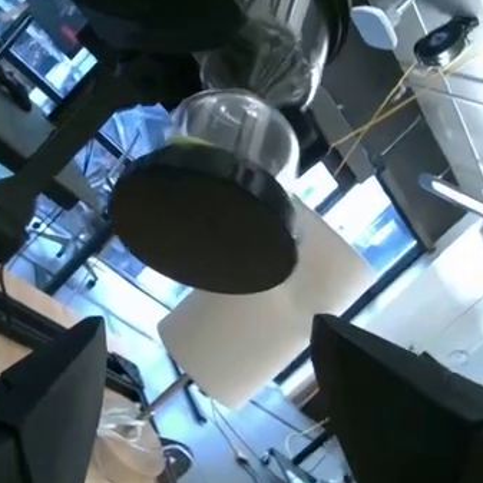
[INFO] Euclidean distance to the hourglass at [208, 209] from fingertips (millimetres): 31
